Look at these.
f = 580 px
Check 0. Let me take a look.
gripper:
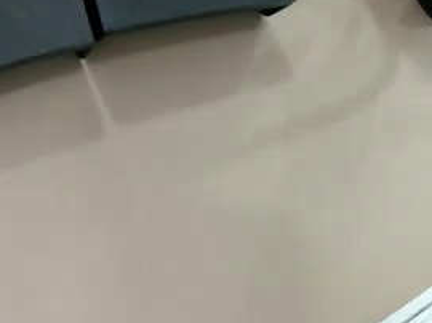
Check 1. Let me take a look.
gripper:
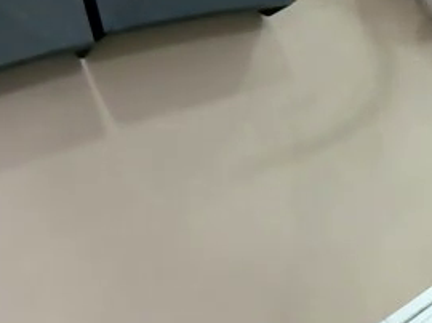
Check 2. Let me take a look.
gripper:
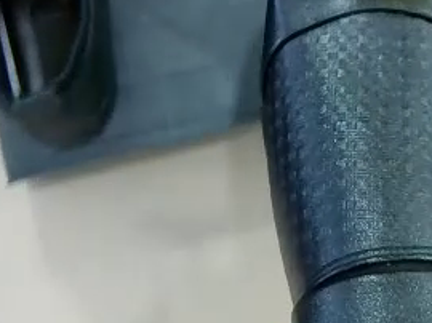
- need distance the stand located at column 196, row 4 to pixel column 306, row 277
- 26 cm
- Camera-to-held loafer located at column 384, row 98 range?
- 15 cm
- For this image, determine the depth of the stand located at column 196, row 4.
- 37 cm
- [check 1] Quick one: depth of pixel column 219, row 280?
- 52 cm
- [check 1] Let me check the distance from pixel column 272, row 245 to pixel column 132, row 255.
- 14 cm
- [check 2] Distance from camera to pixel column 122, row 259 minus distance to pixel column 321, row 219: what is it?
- 28 cm
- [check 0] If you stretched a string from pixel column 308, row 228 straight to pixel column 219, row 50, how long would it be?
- 21 cm
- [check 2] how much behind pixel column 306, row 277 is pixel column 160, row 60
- 22 cm
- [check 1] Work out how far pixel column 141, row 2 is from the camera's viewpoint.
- 52 cm
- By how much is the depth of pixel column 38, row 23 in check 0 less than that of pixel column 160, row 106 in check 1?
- 10 cm
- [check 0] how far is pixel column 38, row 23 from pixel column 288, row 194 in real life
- 29 cm
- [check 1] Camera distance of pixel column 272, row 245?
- 55 cm
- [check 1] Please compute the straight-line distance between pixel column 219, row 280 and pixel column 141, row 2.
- 26 cm
